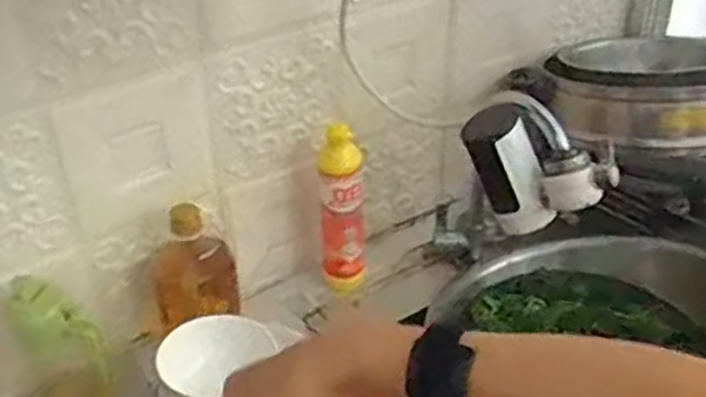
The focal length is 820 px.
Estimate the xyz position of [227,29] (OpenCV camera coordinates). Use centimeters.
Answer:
(-14.2, -19.0, 93.0)

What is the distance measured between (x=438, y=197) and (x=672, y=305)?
0.383 meters

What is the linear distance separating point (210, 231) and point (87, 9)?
0.332m

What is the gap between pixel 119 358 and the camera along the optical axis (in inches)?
41.15

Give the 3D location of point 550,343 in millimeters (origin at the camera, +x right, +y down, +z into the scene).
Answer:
(108, 80, 452)

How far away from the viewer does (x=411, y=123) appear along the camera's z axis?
117.4 cm

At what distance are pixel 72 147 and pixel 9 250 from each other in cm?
13.6

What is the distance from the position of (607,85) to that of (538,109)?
0.239m

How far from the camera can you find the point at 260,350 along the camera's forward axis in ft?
2.913

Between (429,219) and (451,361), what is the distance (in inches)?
10.51

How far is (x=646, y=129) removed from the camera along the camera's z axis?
1099 millimetres

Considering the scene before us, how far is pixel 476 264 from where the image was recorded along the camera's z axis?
3.834 ft

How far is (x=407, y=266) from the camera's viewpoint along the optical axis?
121.1 cm

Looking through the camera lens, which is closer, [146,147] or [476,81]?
[146,147]

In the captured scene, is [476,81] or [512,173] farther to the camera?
[476,81]

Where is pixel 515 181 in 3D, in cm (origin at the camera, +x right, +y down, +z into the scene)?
(18.4, -1.9, 93.9)

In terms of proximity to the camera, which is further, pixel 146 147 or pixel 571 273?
pixel 571 273

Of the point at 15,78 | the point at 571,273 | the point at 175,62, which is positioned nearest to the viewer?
the point at 15,78

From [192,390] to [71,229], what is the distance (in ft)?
0.823

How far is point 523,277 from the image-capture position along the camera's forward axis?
1144mm

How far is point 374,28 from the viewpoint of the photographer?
109.5 cm

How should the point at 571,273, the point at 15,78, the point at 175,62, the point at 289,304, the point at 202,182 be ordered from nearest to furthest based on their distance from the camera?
the point at 15,78
the point at 175,62
the point at 202,182
the point at 289,304
the point at 571,273

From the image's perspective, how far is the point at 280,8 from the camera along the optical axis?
961 mm
